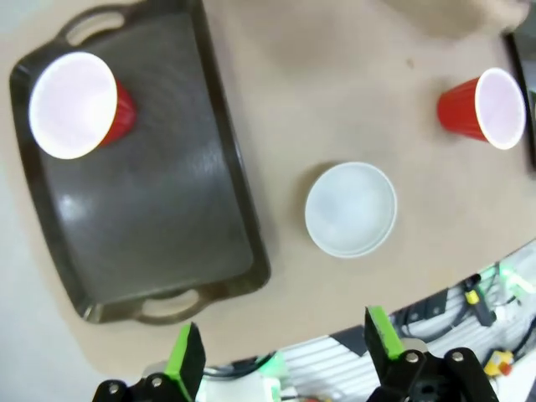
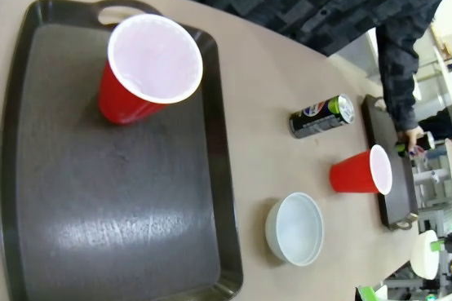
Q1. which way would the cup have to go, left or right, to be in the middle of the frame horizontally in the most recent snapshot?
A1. right

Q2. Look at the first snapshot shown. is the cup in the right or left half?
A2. left

